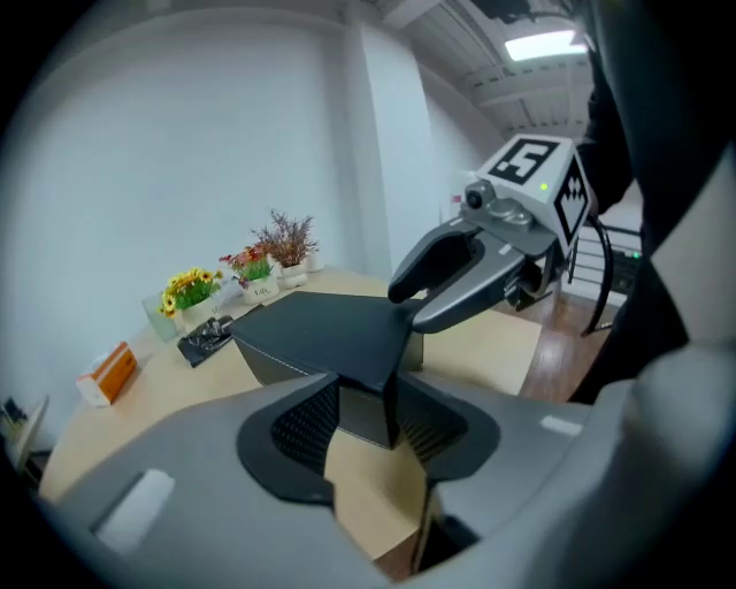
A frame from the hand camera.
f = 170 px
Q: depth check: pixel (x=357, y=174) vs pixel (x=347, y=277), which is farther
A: pixel (x=357, y=174)
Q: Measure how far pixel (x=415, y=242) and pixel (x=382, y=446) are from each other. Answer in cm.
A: 108.5 cm
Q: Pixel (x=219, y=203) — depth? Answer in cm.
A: 62.6 cm
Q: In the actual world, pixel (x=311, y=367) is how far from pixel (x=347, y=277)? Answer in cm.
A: 56.9 cm
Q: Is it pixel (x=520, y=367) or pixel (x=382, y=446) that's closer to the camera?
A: pixel (x=382, y=446)
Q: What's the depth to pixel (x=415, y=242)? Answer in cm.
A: 106.8 cm
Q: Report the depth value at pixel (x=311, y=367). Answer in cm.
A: 11.0 cm
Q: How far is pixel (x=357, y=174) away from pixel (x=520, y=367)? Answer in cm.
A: 119.4 cm
